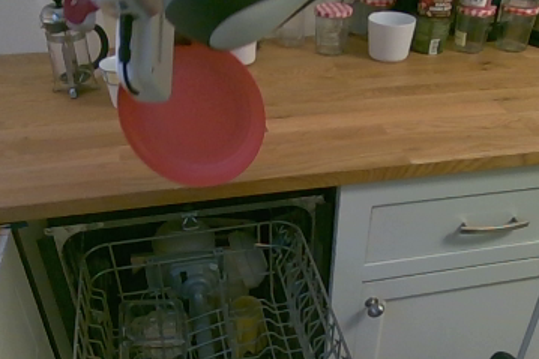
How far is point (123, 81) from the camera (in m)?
0.552
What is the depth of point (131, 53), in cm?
55.5
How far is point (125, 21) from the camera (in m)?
0.541
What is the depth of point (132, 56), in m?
0.558
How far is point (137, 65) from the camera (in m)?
0.559
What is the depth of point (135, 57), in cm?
55.7
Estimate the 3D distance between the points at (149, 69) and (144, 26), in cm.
3.9
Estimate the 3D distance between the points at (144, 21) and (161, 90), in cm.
7.2
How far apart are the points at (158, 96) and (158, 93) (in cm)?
0.6
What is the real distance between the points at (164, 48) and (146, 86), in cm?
5.2
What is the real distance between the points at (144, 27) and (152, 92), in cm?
6.4
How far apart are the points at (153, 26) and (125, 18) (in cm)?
3.5
